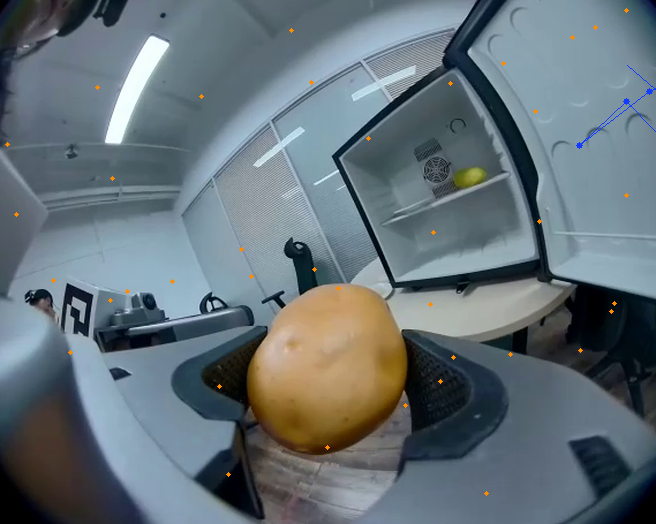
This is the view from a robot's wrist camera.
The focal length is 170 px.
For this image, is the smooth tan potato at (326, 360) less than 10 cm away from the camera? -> yes
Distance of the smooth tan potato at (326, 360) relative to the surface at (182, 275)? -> 319.3 cm
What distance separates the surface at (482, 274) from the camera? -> 31.6 cm
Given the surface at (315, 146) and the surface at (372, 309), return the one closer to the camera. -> the surface at (372, 309)
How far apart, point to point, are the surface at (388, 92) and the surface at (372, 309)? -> 179.3 cm
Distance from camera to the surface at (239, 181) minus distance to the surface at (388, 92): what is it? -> 76.4 cm
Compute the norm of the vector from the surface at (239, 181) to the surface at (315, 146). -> 101.5 cm
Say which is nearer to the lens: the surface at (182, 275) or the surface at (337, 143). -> the surface at (337, 143)
